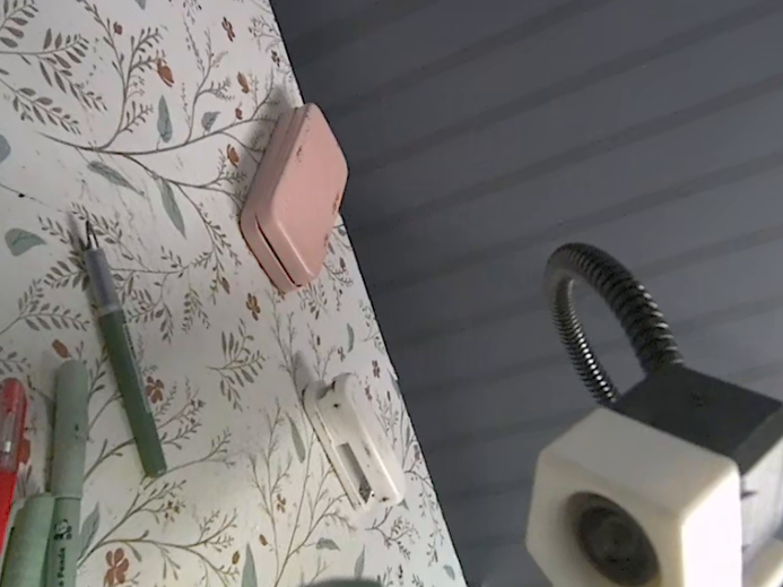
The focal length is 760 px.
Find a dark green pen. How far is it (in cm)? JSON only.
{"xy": [84, 230], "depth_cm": 37.9}
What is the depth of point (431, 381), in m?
0.78
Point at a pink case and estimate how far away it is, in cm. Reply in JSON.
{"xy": [287, 219], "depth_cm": 51.9}
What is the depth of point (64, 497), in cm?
31.5
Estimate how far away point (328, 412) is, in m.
0.54
